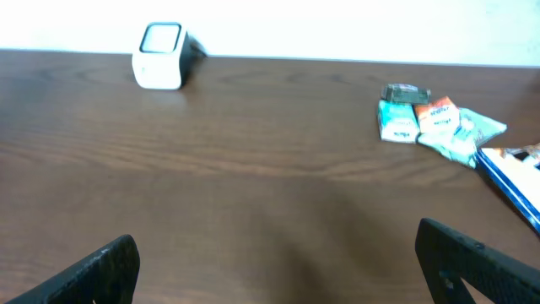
axial distance tip to the teal packet at (456,144): 290 mm
the teal packet at (456,144) L/R: right
